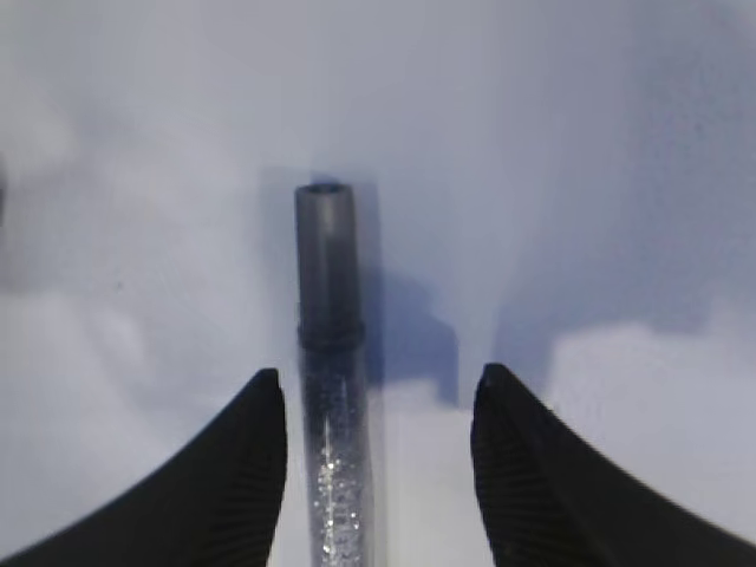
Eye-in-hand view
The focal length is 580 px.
<question>Which horizontal and vertical shift centers the end effector on the grey cap?</question>
<answer>Left: 0.9 centimetres, then up: 2.6 centimetres</answer>
